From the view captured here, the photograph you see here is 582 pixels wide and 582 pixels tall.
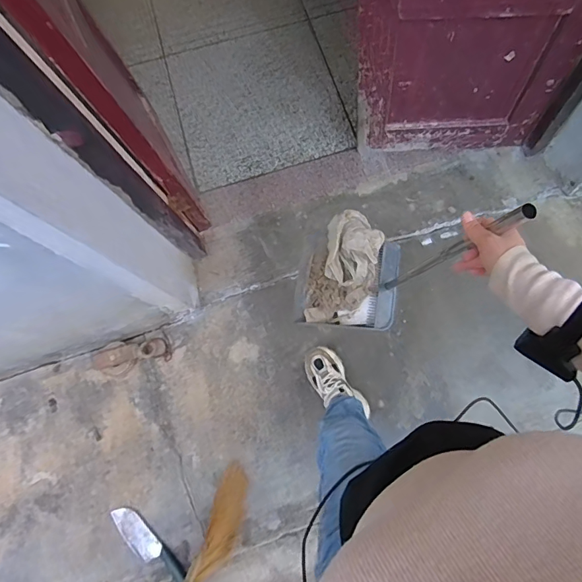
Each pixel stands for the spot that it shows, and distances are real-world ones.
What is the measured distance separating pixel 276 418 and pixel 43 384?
2.312 ft

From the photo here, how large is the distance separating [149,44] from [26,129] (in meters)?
1.18

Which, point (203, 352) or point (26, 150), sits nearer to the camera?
point (26, 150)

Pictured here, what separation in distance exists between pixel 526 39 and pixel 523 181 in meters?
0.52

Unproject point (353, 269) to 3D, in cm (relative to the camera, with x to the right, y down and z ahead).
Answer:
(15.2, -5.5, 98.9)

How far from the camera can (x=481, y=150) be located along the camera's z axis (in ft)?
4.47

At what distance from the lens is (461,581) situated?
0.21 metres

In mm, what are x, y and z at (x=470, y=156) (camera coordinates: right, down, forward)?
(627, -472, 1378)

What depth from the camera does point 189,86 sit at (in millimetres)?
1614

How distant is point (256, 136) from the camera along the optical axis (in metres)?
1.52

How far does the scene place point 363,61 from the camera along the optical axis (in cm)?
105.9

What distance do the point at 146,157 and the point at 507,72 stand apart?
3.196 feet

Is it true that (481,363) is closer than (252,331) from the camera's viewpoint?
Yes

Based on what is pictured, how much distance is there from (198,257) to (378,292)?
25.03 inches

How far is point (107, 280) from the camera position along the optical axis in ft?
3.32

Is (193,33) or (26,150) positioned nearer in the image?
(26,150)

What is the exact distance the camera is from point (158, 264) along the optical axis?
3.788 ft

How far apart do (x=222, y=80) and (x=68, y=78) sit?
0.93m

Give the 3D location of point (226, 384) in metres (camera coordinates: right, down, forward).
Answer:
(-0.180, 0.268, 1.362)

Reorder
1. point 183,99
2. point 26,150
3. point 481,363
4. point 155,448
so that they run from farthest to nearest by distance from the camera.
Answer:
point 183,99
point 155,448
point 481,363
point 26,150

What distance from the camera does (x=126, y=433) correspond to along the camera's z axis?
138.1cm

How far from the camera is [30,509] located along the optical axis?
1399 millimetres

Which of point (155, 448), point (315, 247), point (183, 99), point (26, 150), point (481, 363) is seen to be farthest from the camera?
point (183, 99)
